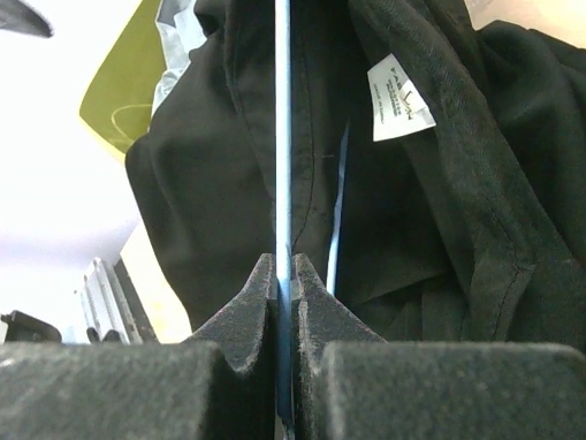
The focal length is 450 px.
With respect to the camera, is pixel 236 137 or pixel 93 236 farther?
pixel 93 236

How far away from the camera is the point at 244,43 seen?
0.18m

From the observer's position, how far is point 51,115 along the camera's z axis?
622 mm

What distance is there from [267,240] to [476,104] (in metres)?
0.17

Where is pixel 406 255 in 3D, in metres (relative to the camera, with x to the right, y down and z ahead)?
(0.057, 0.018, 0.228)

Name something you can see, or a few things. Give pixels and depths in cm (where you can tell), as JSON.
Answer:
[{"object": "shirt", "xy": [465, 198], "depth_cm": 16.1}, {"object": "white label", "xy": [396, 100], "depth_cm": 17.5}, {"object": "hanger", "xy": [281, 106]}, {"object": "bin", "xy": [137, 83], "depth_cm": 62.1}]

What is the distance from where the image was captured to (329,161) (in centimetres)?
19.3

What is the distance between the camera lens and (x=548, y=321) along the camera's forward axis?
155 mm

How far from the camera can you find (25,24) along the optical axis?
0.15m

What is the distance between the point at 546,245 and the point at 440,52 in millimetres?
75

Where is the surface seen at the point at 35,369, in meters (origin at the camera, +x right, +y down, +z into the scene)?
(-0.019, 0.011, 0.033)

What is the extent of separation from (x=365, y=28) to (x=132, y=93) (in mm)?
522

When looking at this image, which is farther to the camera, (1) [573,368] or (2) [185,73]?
(2) [185,73]

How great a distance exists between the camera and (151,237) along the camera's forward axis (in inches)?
12.48

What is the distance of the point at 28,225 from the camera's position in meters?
0.66

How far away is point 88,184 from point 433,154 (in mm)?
625

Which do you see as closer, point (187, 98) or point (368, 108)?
point (368, 108)

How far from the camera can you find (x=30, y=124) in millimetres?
614
